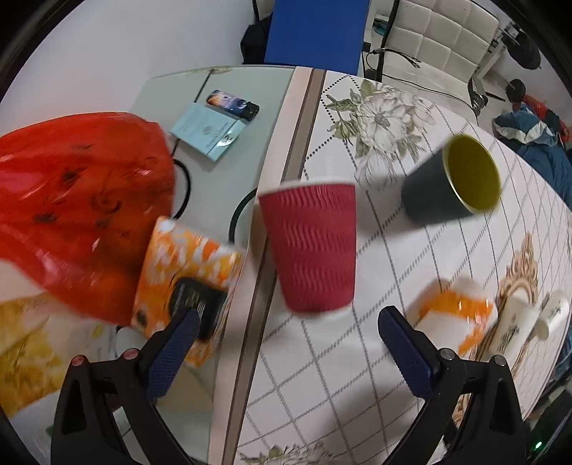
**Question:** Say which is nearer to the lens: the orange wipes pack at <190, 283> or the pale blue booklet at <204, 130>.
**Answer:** The orange wipes pack.

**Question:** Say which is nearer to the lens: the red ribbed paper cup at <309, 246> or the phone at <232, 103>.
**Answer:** The red ribbed paper cup.

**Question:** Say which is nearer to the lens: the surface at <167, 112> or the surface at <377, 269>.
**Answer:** The surface at <377, 269>.

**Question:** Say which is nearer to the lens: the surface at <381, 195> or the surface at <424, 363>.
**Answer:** The surface at <424, 363>.

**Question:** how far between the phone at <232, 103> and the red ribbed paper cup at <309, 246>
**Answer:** 22.8 centimetres.

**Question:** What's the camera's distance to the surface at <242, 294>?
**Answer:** 24.0 centimetres.

